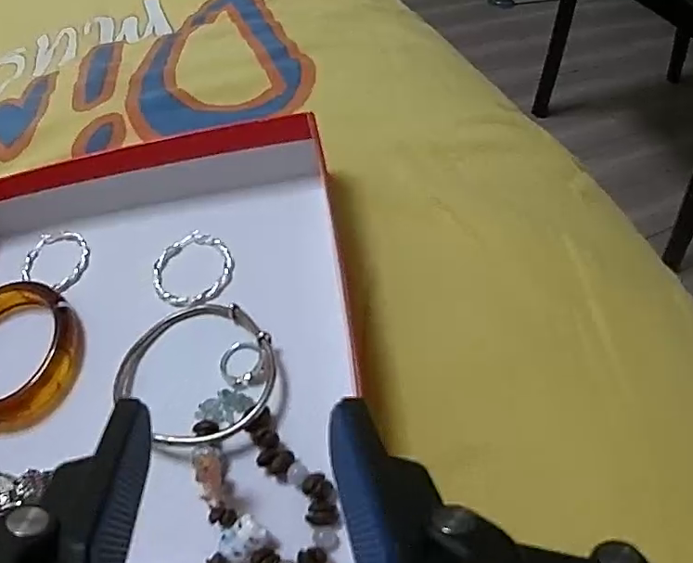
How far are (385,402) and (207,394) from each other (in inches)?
2.82

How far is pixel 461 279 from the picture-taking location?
0.249 metres

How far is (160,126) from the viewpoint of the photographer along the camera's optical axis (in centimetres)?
33.0

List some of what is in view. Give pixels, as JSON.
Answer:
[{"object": "bead bracelet", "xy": [263, 503]}]

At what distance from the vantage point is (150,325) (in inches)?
9.65

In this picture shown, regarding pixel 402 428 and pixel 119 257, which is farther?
pixel 119 257

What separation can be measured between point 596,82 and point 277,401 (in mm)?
1232

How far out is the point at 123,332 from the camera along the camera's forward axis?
0.801ft

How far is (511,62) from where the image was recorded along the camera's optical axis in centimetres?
125.6

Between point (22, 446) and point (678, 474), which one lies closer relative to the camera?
point (678, 474)

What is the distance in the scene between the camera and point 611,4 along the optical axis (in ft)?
4.665

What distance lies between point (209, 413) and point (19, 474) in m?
0.090

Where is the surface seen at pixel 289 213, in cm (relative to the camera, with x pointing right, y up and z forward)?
(-2.7, 3.3, 27.6)

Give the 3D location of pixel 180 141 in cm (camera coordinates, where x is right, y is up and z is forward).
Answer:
(-8.1, 6.9, 26.6)

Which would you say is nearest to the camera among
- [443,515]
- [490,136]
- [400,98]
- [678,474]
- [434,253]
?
[443,515]

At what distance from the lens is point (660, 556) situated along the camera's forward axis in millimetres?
167

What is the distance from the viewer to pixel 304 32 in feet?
1.328

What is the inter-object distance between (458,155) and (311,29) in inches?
7.21
